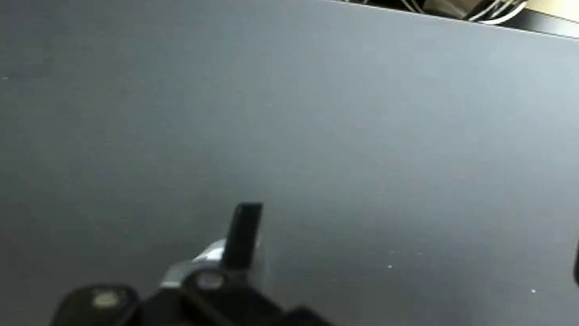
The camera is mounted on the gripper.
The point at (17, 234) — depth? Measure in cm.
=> around 55.4 centimetres
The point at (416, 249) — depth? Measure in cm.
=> around 50.0 centimetres
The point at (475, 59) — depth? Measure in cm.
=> around 47.2 centimetres
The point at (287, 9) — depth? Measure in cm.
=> around 49.0 centimetres
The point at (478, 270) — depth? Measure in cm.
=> around 49.4 centimetres
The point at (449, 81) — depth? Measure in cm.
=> around 47.8 centimetres
